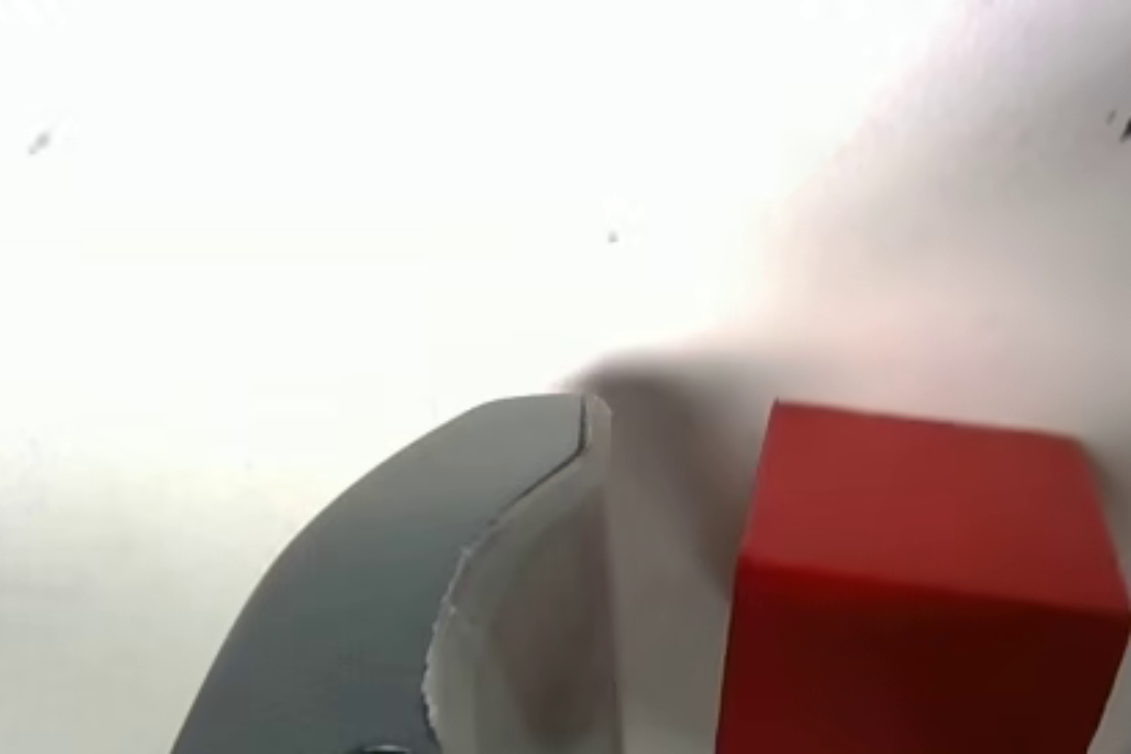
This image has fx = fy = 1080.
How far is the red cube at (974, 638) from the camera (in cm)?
11.0
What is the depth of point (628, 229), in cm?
13.9
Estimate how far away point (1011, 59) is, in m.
0.119
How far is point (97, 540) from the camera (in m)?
0.189
